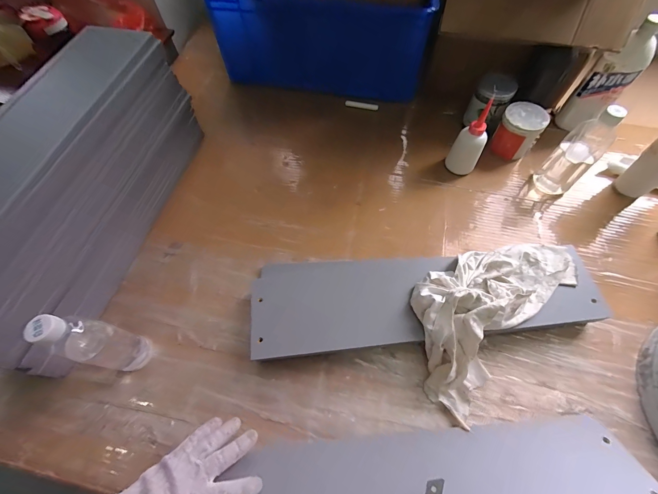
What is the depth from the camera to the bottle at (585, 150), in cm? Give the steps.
Edge pixels: (538, 190), (622, 106)
Actual size parallel to the image plane ≈ 22.4 cm
Size in the image = √((622 - 538)² + (190 - 106)²) = 119 px
Focal length ≈ 300 px
Distance from the camera = focal length · actual size / size in the image = 300 · 22.4 / 119 = 56.5 cm
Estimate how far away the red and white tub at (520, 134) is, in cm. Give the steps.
Edge pixels: (536, 104), (497, 156)
Actual size parallel to the image plane ≈ 13.9 cm
Size in the image = √((536 - 497)² + (156 - 104)²) = 65 px
Distance from the camera = focal length · actual size / size in the image = 300 · 13.9 / 65 = 64.2 cm
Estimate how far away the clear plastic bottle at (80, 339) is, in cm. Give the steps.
Edge pixels: (23, 329), (152, 356)
Actual size parallel to the image plane ≈ 17.9 cm
Size in the image = √((152 - 23)² + (356 - 329)²) = 132 px
Distance from the camera = focal length · actual size / size in the image = 300 · 17.9 / 132 = 40.7 cm
